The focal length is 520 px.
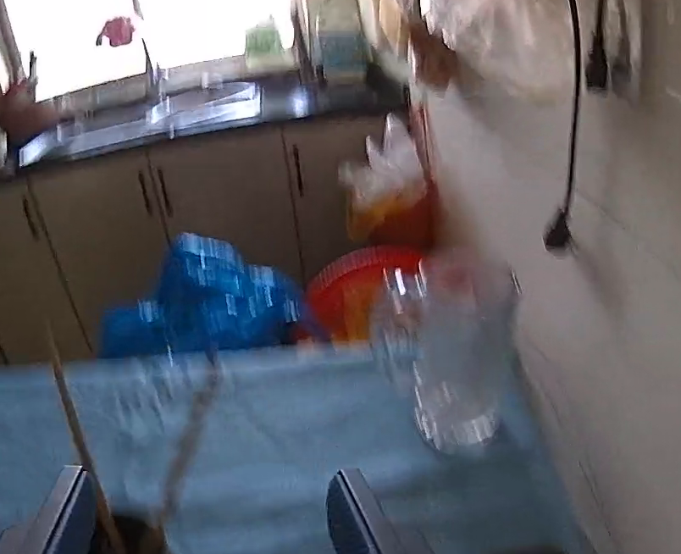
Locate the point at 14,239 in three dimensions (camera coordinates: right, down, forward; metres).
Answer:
(-0.989, -0.142, 1.380)

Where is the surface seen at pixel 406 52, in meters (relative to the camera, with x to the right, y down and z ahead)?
(0.143, -0.423, 0.921)

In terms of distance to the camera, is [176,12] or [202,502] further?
[176,12]

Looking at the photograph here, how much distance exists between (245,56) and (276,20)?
181 mm

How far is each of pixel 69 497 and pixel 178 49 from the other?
1.99 metres

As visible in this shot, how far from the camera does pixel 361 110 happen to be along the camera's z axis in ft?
4.43

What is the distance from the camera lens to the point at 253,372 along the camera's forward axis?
55.6 centimetres

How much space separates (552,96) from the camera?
20.65 inches

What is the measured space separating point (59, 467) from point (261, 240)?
1.11 metres

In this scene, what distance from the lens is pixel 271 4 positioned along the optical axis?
1.75m

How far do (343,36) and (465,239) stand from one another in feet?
3.10

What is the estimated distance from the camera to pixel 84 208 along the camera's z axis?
4.496ft

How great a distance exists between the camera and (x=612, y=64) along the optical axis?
444 millimetres

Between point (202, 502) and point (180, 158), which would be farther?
point (180, 158)

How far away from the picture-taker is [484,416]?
1.494ft

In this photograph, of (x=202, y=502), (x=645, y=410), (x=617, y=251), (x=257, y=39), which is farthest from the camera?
(x=257, y=39)

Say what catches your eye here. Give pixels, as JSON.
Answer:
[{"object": "clear glass mug", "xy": [455, 368]}]

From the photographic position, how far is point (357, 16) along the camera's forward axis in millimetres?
1590
